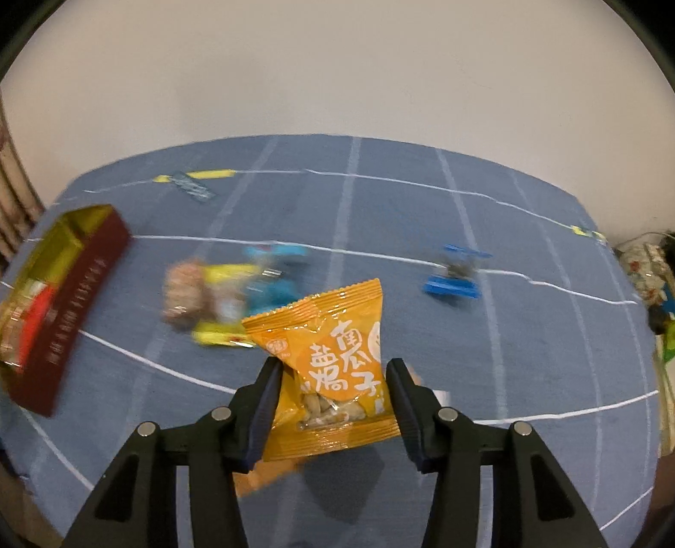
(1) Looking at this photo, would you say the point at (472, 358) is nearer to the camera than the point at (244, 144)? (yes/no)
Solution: yes
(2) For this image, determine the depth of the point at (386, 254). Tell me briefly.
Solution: Maybe 217 millimeters.
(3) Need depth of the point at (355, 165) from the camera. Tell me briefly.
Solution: Maybe 313 millimeters.
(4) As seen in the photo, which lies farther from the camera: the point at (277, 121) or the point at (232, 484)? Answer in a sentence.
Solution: The point at (277, 121) is further away.
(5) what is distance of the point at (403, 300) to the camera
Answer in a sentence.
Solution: I'd estimate 189 millimeters.
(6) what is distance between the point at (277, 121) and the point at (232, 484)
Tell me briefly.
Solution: Estimated: 441 millimeters.
